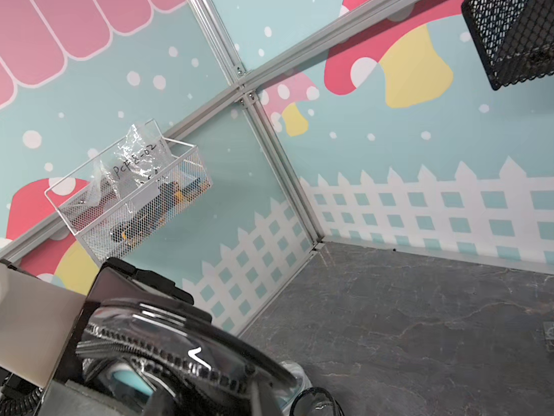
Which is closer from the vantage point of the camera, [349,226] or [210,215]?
[210,215]

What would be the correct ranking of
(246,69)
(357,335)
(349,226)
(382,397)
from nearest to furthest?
1. (382,397)
2. (357,335)
3. (246,69)
4. (349,226)

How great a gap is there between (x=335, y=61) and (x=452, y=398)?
1.687 ft

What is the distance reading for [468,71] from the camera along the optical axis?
20.94 inches

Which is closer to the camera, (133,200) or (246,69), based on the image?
(133,200)

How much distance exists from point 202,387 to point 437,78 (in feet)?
1.886

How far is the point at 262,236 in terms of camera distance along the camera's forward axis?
0.876 m

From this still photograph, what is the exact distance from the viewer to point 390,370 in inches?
21.20

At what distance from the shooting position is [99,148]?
0.623 meters

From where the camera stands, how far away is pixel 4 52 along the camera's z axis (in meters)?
0.521

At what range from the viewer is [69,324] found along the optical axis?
17.2 centimetres

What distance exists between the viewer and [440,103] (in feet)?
1.899

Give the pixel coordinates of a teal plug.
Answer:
(130, 383)

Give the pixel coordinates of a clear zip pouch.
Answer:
[176,342]

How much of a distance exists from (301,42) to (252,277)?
0.503 m

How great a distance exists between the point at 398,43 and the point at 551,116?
21.0 centimetres

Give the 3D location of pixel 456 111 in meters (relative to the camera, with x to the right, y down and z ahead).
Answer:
(0.255, -0.132, 0.571)

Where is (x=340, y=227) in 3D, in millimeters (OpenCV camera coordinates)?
(152, 48, 909)

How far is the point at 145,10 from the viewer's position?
680 millimetres
